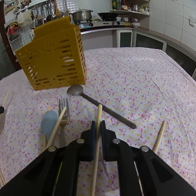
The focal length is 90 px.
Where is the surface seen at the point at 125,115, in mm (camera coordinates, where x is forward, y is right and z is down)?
(154, 47, 30)

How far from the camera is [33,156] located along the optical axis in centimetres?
11.0

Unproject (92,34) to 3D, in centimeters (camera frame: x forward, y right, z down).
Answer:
(90.5, -6.2, -75.4)

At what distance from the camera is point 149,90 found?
0.19m

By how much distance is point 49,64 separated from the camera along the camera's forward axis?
0.17 metres

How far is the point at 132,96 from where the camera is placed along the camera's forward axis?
0.18m

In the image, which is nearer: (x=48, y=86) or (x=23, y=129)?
(x=23, y=129)

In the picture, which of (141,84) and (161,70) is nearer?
(141,84)

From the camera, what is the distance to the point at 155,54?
319 mm

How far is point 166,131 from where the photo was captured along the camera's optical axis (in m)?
0.12

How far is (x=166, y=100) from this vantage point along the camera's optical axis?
163 mm

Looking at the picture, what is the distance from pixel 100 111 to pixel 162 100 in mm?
137

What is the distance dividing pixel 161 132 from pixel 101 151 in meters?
0.10

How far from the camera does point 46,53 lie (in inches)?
5.89

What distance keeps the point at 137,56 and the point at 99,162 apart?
344 millimetres

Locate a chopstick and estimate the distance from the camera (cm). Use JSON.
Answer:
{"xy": [99, 114], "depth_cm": 13.5}

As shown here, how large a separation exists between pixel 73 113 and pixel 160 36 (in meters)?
1.32

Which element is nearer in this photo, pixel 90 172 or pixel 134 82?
pixel 90 172
